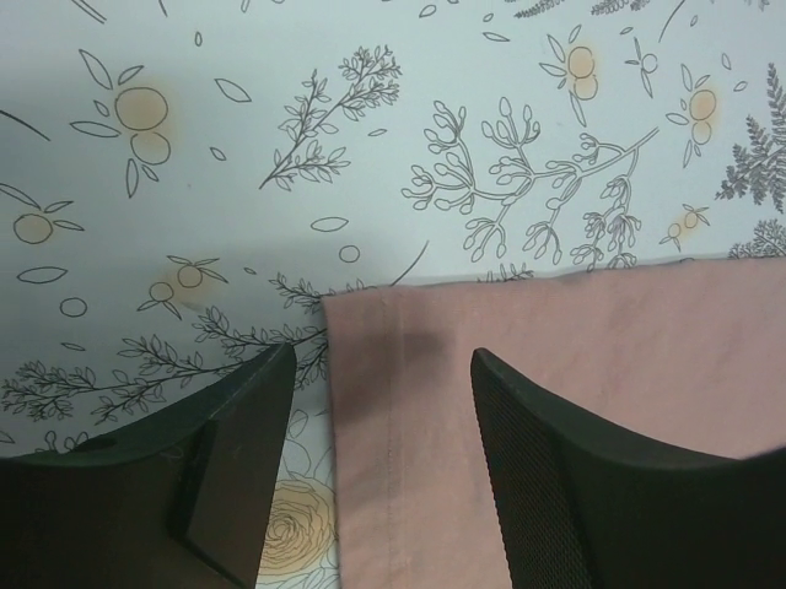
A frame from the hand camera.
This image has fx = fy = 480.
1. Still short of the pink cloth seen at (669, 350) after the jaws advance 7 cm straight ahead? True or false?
False.
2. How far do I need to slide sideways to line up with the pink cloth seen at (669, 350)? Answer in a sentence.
Centering the tool tip on the pink cloth seen at (669, 350) calls for a sideways translation of 12.3 cm to the right.
